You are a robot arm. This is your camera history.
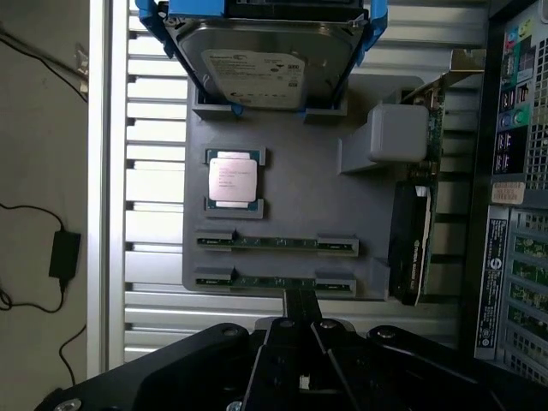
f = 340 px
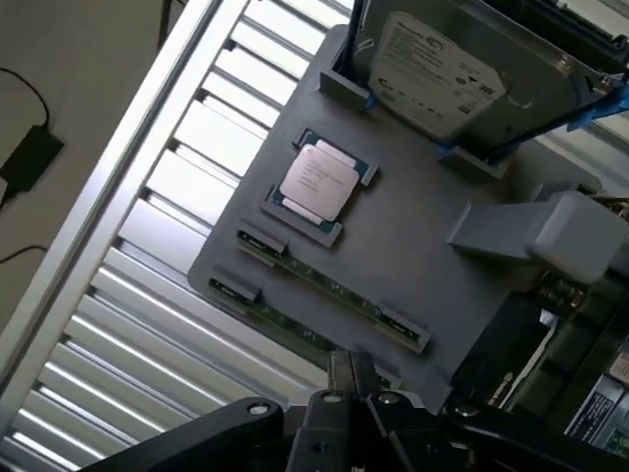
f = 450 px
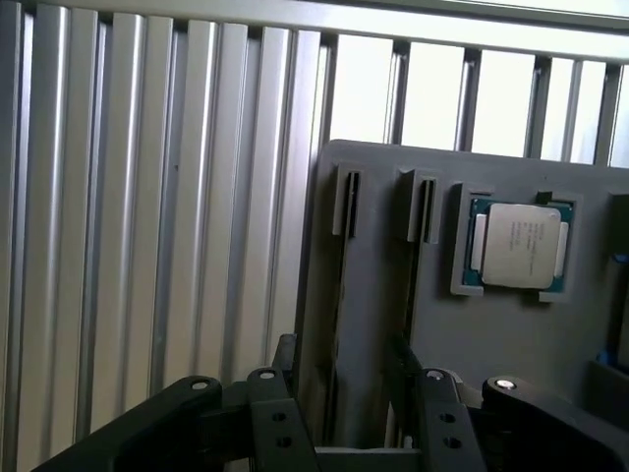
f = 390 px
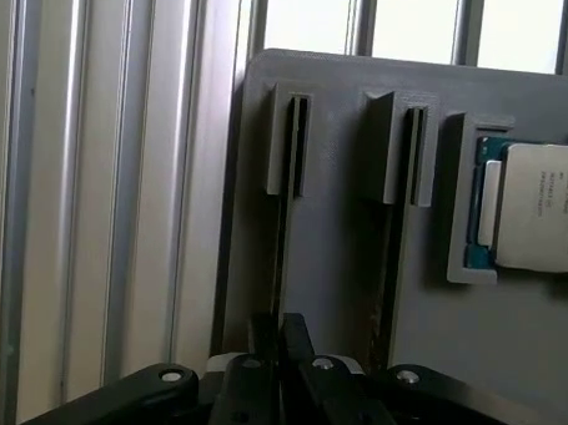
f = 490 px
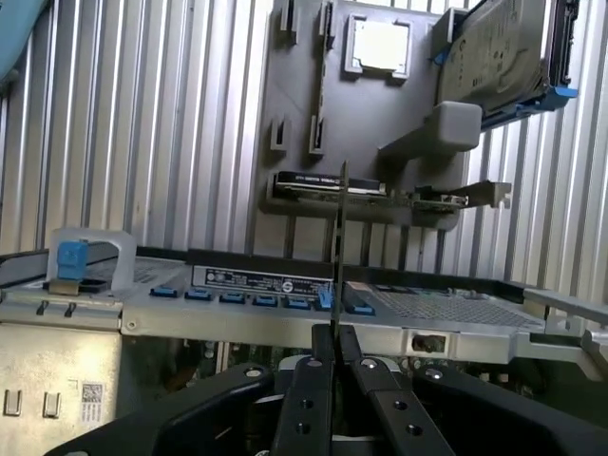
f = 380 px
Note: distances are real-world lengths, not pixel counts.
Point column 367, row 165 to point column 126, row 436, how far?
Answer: Approximately 334 mm.
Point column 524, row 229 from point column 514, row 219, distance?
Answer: Roughly 16 mm in a straight line.
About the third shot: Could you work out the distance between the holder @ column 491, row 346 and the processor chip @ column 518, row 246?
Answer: I get 58 mm.
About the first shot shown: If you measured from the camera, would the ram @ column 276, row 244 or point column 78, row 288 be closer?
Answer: The ram @ column 276, row 244.
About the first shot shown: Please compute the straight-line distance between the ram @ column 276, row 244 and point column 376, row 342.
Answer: roughly 202 mm
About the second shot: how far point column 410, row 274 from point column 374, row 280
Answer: Just about 25 mm.
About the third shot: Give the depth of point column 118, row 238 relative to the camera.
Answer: Estimated at 215 mm.
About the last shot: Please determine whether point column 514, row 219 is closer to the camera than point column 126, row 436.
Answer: nope
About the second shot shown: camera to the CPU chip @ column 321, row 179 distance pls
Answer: It's roughly 293 mm from the lens.
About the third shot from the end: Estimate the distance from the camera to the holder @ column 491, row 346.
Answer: I'd estimate 213 mm.
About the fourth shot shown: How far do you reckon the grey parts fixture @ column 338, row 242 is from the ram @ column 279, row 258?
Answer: About 25 mm, straight-line.
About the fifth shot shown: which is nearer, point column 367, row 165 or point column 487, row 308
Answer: The closer one is point column 487, row 308.
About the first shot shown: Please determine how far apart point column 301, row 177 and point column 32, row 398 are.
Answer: Roughly 1580 mm in a straight line.
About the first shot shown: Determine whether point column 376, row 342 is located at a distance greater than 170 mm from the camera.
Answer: nope
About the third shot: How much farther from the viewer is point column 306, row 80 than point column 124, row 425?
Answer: By about 130 mm.
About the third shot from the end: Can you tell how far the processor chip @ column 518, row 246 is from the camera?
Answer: Estimated at 196 mm.
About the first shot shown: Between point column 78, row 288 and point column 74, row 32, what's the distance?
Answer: They're about 937 mm apart.
